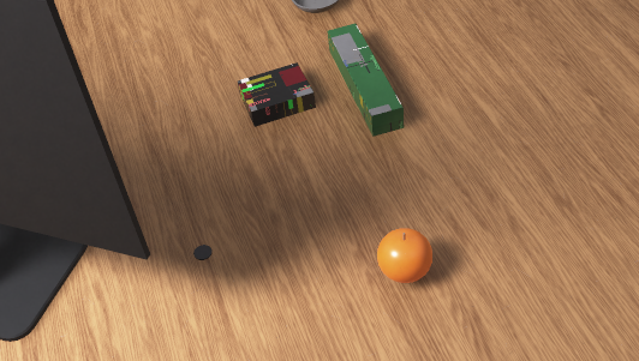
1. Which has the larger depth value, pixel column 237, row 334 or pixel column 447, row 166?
It's pixel column 447, row 166.
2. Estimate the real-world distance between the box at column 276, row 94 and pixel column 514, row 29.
Best guess: 37.2 cm.
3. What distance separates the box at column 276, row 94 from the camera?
Approximately 120.2 cm.
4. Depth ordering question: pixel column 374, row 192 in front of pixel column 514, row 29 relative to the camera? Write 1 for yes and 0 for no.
1
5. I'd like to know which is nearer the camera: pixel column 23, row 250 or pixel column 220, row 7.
Should be pixel column 23, row 250.
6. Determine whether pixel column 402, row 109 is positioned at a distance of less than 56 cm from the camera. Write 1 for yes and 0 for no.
0
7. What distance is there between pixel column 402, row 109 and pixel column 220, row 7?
I'd say 42.0 cm.
